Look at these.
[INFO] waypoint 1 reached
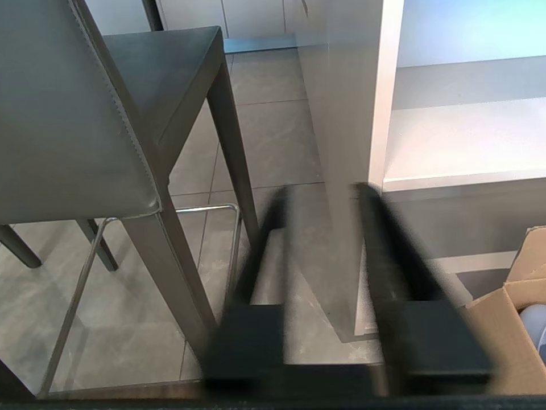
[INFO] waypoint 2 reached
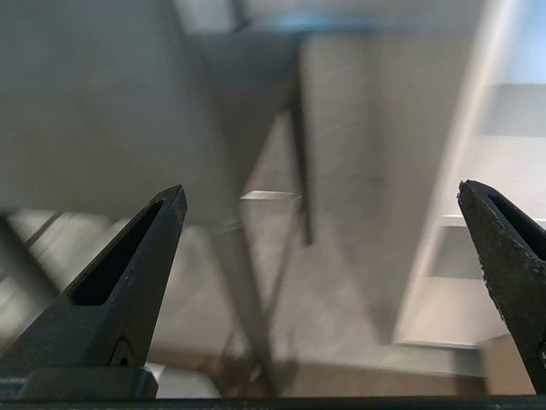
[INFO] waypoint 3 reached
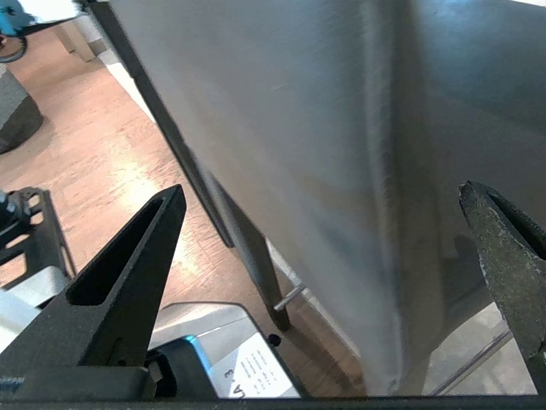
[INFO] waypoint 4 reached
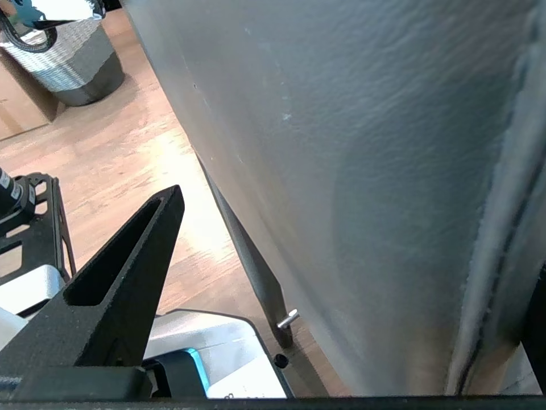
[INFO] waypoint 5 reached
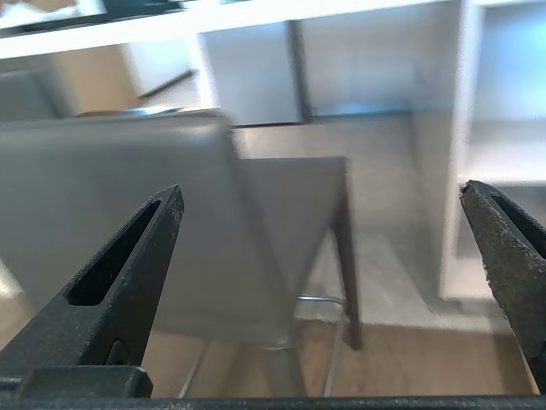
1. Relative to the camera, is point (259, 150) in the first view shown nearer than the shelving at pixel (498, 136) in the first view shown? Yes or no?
no
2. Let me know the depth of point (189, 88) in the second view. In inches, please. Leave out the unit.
10
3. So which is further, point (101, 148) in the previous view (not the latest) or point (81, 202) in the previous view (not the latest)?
point (101, 148) in the previous view (not the latest)
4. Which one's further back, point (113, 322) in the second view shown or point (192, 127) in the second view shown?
point (192, 127) in the second view shown
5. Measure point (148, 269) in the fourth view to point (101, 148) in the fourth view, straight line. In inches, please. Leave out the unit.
62
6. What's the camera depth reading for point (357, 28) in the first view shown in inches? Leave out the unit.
16
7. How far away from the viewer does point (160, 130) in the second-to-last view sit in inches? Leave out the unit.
58
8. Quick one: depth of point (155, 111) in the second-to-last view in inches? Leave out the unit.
62
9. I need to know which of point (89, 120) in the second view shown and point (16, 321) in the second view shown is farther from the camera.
point (16, 321) in the second view shown
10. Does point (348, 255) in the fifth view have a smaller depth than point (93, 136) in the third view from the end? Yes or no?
yes
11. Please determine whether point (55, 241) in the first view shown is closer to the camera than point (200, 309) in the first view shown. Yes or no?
no
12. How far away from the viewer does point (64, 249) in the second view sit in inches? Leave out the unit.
42
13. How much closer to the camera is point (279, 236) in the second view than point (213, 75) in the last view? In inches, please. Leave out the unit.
59
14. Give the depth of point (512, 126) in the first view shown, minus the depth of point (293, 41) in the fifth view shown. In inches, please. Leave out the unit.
-70
